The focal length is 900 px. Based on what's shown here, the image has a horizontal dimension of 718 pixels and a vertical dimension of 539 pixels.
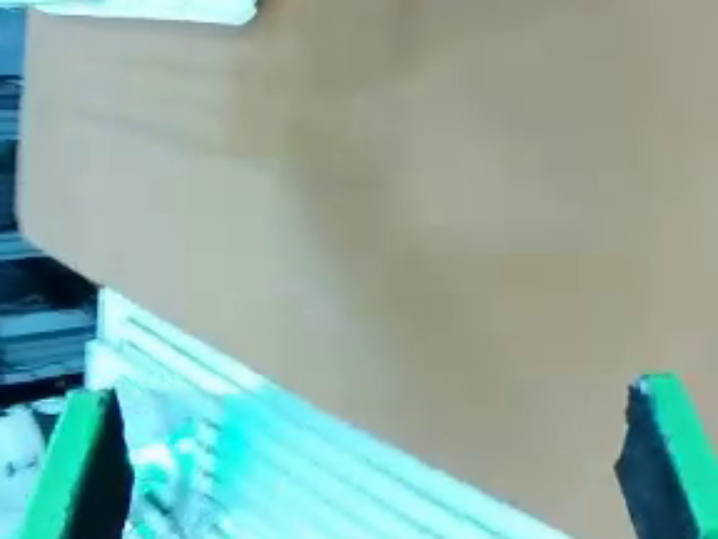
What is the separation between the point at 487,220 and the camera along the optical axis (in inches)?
20.46

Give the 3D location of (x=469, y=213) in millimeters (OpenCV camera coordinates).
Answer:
(65, -33, 529)

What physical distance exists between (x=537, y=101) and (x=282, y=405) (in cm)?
42.6

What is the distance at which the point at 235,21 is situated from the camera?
66.6cm

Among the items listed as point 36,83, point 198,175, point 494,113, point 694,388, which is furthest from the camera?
point 36,83

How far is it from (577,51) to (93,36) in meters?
0.556

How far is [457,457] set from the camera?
0.551 m

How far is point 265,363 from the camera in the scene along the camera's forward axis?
26.74 inches

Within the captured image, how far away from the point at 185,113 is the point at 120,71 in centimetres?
12.2

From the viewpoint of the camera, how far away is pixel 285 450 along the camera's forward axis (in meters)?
0.819

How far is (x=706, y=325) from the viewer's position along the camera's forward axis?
1.392ft

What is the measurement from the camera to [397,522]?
0.719 metres

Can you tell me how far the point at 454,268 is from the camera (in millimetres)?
541

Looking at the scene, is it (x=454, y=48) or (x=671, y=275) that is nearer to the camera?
(x=671, y=275)

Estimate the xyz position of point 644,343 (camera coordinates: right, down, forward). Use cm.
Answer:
(14.7, 3.9, 45.1)

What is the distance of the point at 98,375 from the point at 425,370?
609 millimetres

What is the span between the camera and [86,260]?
88.4 centimetres

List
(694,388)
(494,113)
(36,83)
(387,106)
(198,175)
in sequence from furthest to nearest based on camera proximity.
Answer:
(36,83) → (198,175) → (387,106) → (494,113) → (694,388)

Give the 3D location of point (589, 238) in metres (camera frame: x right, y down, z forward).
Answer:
(0.122, -0.016, 0.471)

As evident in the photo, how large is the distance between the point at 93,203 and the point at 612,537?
0.601 meters

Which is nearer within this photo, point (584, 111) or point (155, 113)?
point (584, 111)

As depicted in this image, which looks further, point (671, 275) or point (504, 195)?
point (504, 195)

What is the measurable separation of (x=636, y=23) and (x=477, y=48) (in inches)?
4.21
